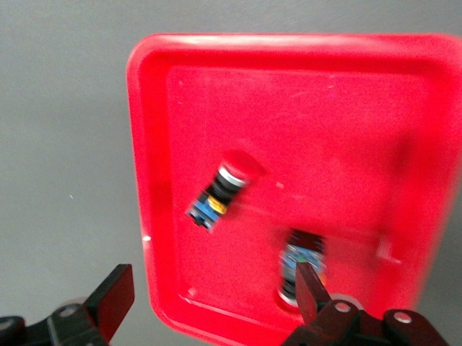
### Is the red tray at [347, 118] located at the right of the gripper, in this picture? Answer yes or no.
Yes

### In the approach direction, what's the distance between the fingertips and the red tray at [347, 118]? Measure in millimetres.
About 71 millimetres

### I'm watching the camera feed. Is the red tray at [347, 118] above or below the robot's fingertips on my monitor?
Above

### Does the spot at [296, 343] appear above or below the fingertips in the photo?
Below

